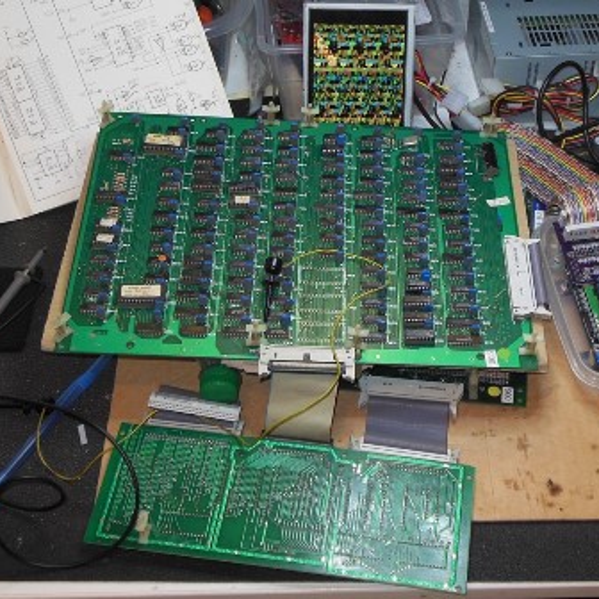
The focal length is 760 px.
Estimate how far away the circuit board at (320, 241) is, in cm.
61.6
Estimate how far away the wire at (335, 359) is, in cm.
55.9
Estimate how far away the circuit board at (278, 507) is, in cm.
55.1
